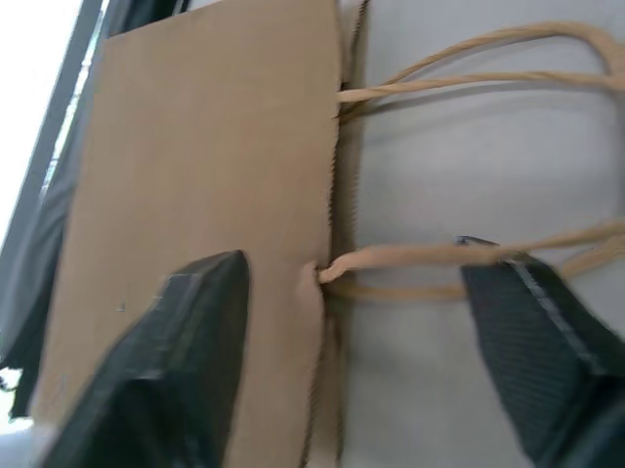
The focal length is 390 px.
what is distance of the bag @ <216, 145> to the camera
Its depth is about 159 mm.
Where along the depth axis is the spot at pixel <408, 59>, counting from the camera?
That's 140 mm.
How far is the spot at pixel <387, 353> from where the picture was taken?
Looks like 114 mm.
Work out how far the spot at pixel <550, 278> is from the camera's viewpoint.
I'd estimate 69 mm.
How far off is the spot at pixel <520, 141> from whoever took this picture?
The camera is 108 mm from the spot at pixel <520, 141>.
